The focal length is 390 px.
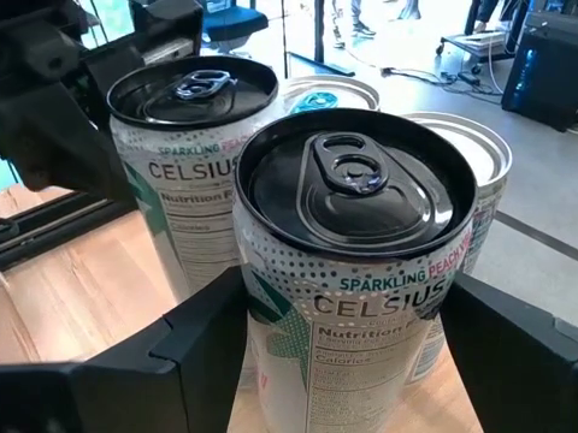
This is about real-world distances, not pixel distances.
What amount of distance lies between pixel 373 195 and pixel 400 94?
9.564 ft

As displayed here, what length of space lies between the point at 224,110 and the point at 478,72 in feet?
10.800

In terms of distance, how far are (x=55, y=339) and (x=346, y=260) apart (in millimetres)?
430

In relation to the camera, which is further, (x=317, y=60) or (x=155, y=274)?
(x=317, y=60)

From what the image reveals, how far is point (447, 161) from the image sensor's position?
8.7cm

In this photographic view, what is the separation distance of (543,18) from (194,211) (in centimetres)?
293.3

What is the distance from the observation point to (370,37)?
351.8cm

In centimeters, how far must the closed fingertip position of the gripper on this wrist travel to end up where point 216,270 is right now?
5.3

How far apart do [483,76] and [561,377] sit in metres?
3.310

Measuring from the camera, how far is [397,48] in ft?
10.892

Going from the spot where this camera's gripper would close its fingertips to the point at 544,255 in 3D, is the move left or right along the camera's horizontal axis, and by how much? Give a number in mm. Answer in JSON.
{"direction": "right", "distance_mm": 1074}

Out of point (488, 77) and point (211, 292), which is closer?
point (211, 292)

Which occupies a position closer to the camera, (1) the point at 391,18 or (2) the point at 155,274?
(2) the point at 155,274

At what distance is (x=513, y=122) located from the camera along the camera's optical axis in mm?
2413

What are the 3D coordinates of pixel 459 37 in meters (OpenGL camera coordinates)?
(1.362, 1.429, -3.000)

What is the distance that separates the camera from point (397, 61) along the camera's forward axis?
3.095 m

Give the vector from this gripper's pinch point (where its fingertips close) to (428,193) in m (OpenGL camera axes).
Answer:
(0.012, 0.024, 0.025)

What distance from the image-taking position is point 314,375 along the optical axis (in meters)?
0.097

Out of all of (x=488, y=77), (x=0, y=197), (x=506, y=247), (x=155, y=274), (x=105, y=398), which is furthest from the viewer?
(x=488, y=77)

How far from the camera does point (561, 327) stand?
0.067 m

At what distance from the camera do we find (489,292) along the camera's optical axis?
84 millimetres

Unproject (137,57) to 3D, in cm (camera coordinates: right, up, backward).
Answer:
(-7.8, 8.3, -20.9)

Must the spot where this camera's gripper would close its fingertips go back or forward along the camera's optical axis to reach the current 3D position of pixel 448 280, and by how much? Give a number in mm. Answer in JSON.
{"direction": "back", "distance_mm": 26}

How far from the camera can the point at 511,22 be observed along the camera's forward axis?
9.311ft

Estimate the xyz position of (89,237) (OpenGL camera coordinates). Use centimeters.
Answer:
(-25.4, -2.7, -51.6)

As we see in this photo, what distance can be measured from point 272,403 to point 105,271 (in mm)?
407

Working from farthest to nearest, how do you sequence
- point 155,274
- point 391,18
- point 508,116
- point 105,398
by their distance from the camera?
point 391,18 → point 508,116 → point 155,274 → point 105,398
